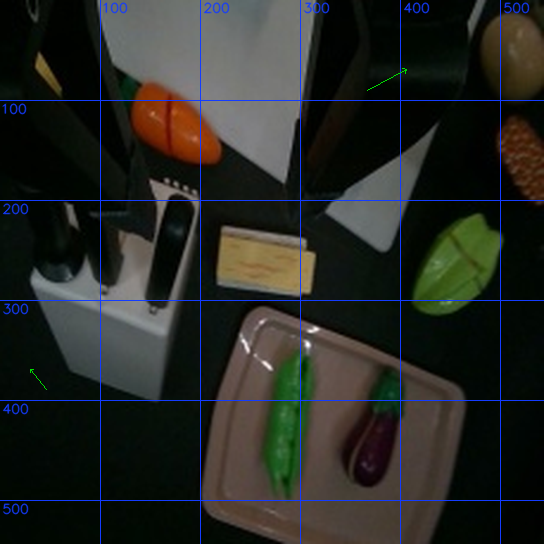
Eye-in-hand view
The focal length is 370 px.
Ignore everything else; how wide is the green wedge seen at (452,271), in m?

0.051 m.

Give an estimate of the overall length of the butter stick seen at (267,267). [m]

0.079 m.

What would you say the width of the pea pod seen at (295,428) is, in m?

0.029 m.

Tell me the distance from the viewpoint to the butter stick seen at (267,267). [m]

0.299 m.

